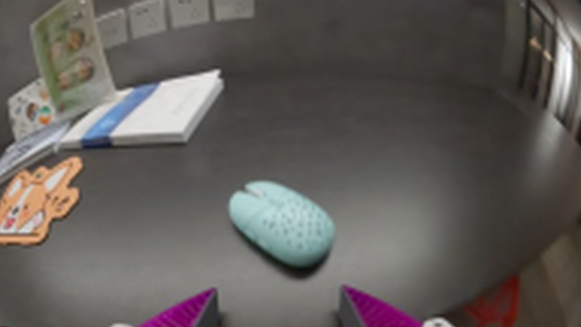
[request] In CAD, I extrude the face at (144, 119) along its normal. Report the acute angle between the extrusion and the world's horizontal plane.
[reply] 89°
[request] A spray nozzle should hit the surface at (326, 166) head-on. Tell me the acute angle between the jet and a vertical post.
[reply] 0°
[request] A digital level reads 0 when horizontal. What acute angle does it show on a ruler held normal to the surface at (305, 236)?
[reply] 66°
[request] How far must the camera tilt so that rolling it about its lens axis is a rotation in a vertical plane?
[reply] 37°
